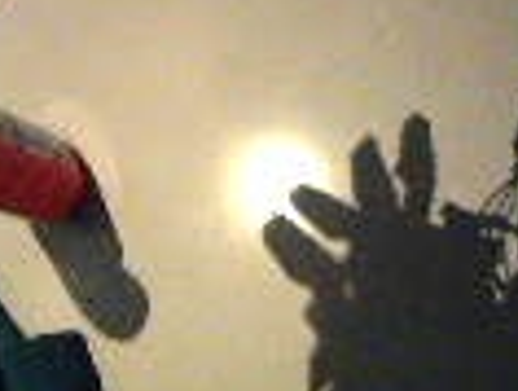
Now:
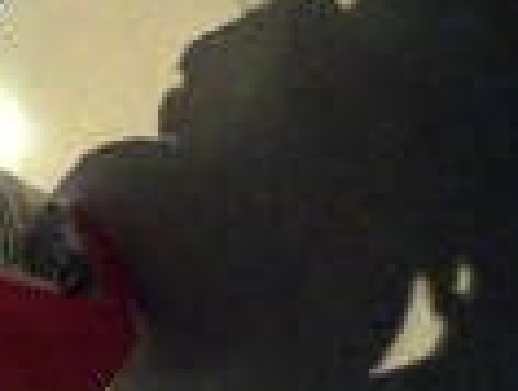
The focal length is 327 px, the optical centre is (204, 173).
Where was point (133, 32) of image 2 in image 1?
[4, 75]
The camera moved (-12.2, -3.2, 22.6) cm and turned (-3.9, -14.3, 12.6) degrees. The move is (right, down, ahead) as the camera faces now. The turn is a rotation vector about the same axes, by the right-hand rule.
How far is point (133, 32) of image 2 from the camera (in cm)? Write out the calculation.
In image 1: (4, 75)
Lens distortion: too large to triangulate
Depth by eye ≈ 11.6 cm
